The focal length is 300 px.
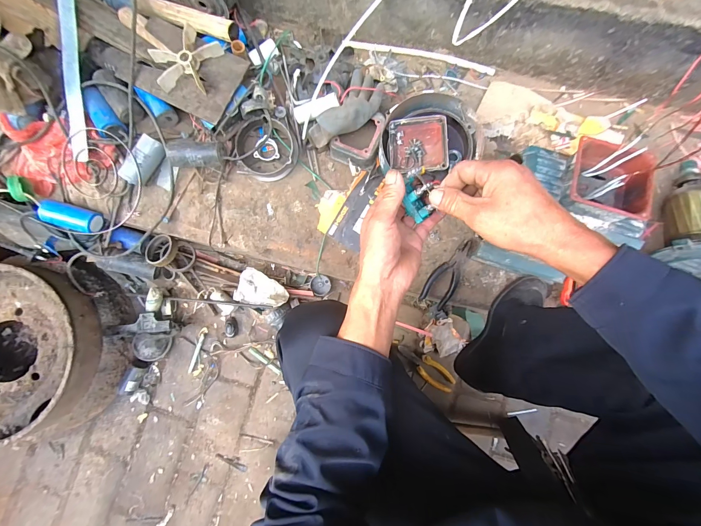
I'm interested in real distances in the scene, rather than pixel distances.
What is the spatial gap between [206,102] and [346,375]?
23.48 inches

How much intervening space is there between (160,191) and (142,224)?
0.297ft

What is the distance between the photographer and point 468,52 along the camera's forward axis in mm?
656

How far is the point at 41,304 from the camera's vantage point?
0.709 metres

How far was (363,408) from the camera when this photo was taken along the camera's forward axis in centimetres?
30.3

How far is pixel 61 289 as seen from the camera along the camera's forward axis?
686 millimetres

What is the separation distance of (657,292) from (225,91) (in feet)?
2.332

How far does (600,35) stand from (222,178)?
796 mm

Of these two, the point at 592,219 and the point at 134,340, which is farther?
the point at 134,340

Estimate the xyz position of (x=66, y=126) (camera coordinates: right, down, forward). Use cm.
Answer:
(-59.9, -28.8, 62.7)

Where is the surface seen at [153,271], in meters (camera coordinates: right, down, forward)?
(-0.520, 0.023, 0.785)

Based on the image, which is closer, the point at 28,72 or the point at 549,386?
the point at 549,386

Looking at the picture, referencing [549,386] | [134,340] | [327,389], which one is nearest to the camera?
[327,389]

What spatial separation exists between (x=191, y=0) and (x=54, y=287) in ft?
2.248

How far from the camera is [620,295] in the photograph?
0.742 feet

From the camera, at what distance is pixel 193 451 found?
791 mm

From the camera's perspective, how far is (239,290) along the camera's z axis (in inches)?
30.70

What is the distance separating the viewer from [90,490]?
2.616 feet

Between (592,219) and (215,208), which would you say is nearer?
(592,219)

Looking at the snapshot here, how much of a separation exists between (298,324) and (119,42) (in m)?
0.735

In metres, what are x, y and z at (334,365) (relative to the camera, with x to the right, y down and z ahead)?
(-0.017, 0.107, 0.311)

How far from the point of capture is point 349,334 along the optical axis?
0.324 metres

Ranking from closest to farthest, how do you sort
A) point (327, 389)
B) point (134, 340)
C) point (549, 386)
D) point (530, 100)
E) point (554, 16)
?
point (327, 389) < point (549, 386) < point (554, 16) < point (530, 100) < point (134, 340)
